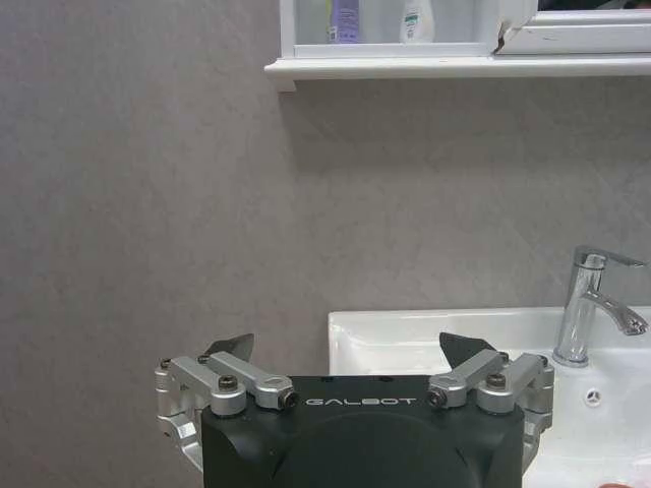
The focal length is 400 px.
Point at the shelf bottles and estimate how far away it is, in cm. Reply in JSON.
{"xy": [345, 18], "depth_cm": 53.0}
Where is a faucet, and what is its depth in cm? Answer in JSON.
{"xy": [585, 306], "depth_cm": 61.1}
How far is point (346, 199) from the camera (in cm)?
66.2
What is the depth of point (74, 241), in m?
0.680
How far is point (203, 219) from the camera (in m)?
0.671
